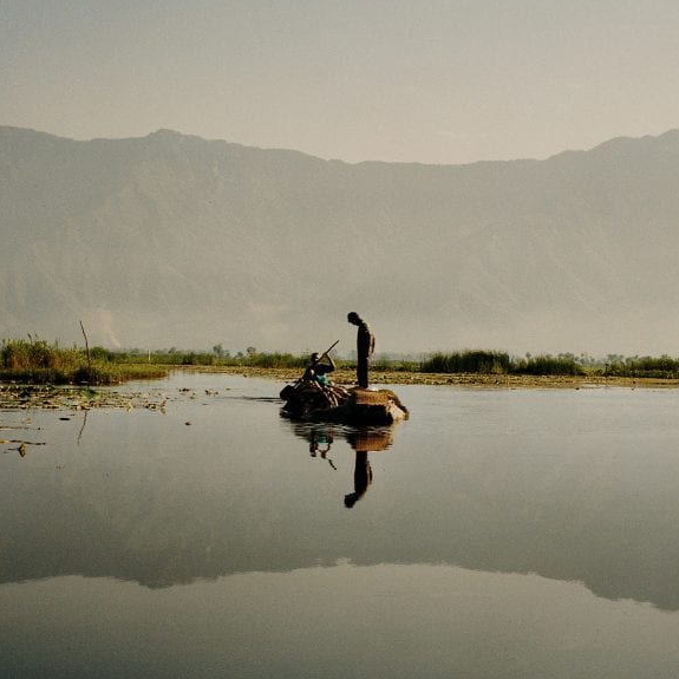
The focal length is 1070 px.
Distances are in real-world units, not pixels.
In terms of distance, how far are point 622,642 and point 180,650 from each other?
329 centimetres

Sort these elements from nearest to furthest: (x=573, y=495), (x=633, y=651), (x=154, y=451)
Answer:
(x=633, y=651) < (x=573, y=495) < (x=154, y=451)

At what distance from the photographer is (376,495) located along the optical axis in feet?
47.0

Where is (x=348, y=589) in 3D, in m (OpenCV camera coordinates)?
(0.08, 2.16, 9.19)

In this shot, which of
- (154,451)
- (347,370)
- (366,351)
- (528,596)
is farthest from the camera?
(347,370)

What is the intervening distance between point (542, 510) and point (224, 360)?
57.1 meters

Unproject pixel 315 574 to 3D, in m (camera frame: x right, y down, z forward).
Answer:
(-0.22, 2.14, 9.72)

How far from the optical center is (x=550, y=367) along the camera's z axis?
58.4m

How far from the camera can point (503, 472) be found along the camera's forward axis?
17.6 m

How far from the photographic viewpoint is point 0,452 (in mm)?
17891

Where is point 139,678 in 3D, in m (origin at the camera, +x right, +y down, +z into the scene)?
(-1.27, 2.15, 6.74)

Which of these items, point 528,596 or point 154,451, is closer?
point 528,596

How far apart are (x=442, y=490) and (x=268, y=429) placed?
9095 mm

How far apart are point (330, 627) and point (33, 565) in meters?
3.22

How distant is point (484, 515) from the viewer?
527 inches

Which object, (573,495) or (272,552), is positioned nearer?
(272,552)

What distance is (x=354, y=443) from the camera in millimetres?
21538

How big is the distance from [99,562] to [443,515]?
4806 mm

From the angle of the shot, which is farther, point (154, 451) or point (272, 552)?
point (154, 451)

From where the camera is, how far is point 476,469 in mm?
17856

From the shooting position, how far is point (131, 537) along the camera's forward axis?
36.3 ft

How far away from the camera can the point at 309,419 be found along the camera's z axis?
26.7 m

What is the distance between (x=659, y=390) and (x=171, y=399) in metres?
24.2
